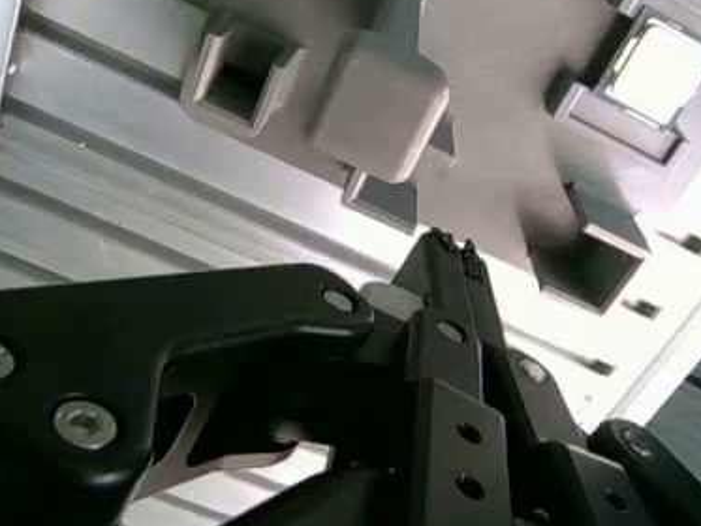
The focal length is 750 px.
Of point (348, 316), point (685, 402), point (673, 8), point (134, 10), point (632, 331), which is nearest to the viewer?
point (348, 316)

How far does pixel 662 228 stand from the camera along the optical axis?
1.136 feet

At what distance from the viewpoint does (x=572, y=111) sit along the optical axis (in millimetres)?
309

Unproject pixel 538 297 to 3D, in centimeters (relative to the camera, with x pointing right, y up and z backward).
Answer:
(9.4, -1.8, -36.8)

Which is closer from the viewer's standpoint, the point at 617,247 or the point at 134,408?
the point at 134,408

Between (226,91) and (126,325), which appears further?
(226,91)

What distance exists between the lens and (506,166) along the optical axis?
332mm

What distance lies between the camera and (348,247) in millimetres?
364

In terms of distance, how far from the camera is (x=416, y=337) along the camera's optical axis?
0.377ft

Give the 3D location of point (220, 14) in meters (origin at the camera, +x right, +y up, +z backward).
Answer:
(-0.052, 0.101, -0.314)

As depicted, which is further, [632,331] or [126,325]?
[632,331]

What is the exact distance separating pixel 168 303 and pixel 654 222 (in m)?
0.294

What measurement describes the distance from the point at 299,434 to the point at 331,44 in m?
0.235

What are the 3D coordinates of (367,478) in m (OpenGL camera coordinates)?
(0.002, -0.026, -0.086)

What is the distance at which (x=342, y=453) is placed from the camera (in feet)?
0.365

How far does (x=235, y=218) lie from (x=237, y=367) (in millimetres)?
267

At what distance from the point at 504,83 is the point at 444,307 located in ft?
0.675

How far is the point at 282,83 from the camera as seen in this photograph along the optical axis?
29.2cm

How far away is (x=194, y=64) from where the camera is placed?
327 mm

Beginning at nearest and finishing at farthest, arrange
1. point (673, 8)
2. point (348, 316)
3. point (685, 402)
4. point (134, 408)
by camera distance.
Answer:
point (134, 408)
point (348, 316)
point (673, 8)
point (685, 402)

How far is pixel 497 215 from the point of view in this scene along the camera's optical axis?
0.343 meters

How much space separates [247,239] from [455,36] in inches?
5.35

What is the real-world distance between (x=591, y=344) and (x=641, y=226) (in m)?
0.071
